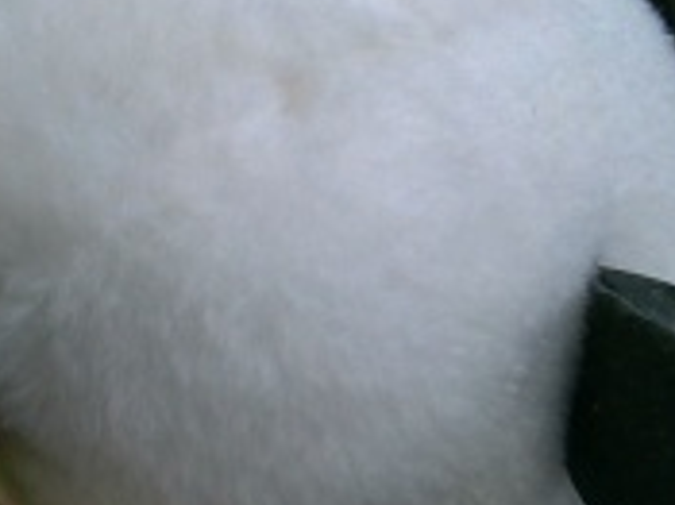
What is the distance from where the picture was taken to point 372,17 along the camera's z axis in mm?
101

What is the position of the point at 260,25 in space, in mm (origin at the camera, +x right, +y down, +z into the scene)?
(-9, -26, 98)

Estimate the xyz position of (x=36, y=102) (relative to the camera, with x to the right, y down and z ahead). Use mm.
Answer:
(-35, -18, 94)

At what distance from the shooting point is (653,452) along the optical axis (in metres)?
0.08

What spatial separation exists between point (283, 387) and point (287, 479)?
10 mm

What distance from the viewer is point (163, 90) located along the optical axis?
9.4cm

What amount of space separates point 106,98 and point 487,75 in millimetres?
45

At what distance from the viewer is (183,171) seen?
9.2 cm

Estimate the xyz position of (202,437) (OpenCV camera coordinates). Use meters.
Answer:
(-0.015, 0.020, 0.091)

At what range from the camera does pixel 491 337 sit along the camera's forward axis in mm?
99

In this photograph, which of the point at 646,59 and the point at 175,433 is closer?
the point at 175,433

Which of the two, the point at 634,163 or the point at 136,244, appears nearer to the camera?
the point at 136,244

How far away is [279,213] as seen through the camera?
0.302 ft

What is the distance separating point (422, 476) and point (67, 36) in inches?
2.56

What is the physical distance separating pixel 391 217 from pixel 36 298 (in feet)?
0.14

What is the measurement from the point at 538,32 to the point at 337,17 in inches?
1.02

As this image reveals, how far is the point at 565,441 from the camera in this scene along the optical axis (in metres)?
0.09

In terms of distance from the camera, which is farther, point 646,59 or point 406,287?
point 646,59

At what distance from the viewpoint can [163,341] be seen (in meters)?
0.09

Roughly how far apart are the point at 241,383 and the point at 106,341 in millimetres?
16

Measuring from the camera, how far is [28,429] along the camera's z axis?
0.09 meters
